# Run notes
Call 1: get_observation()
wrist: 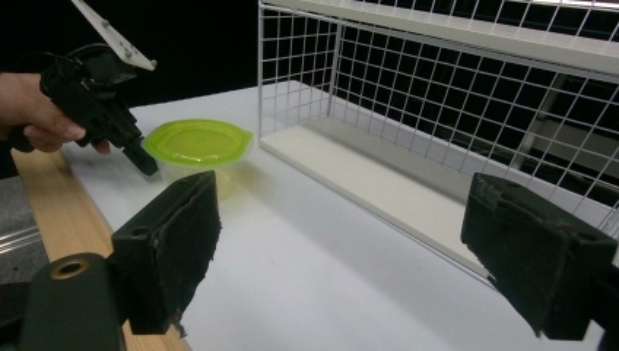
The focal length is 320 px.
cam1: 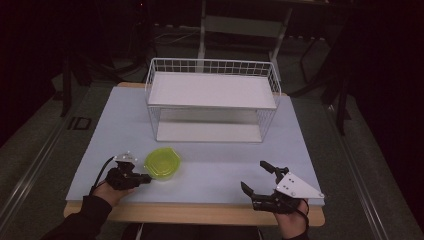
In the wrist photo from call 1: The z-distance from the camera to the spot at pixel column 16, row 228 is 111.2 cm.
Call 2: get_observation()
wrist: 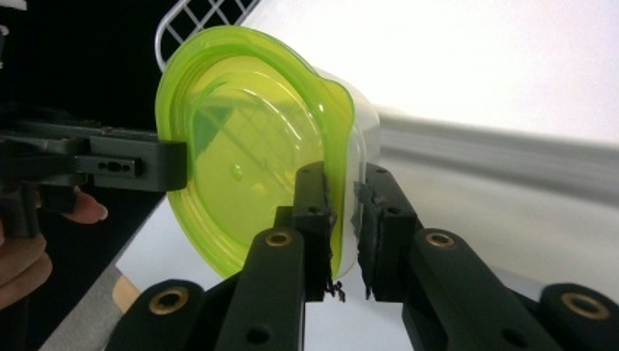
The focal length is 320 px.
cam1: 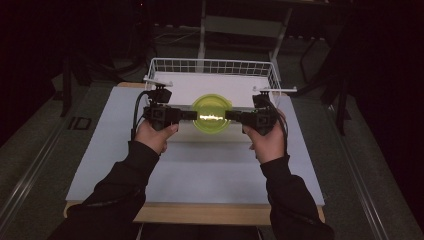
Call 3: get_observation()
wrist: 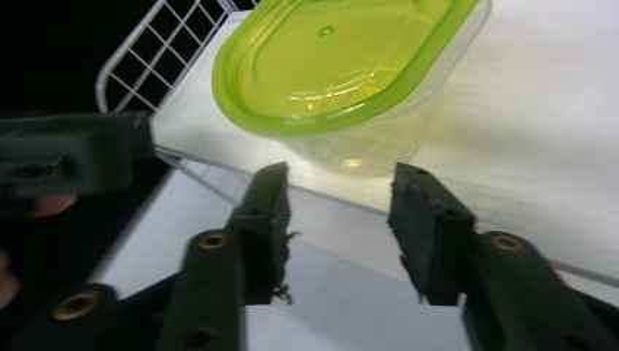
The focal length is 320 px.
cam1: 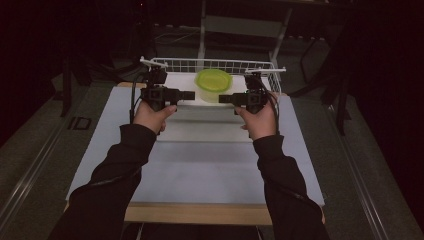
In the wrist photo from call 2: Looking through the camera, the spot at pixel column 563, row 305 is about 5.3 cm away.
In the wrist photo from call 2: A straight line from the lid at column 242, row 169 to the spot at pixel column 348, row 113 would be 6.0 cm long.
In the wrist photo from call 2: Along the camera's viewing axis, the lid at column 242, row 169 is 13.6 cm out.
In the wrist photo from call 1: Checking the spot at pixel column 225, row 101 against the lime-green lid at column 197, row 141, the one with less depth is the lime-green lid at column 197, row 141.
